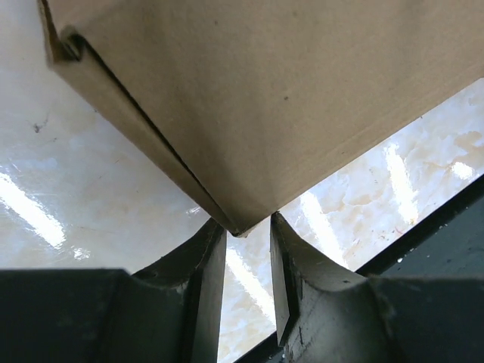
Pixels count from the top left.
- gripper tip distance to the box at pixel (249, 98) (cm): 6.5
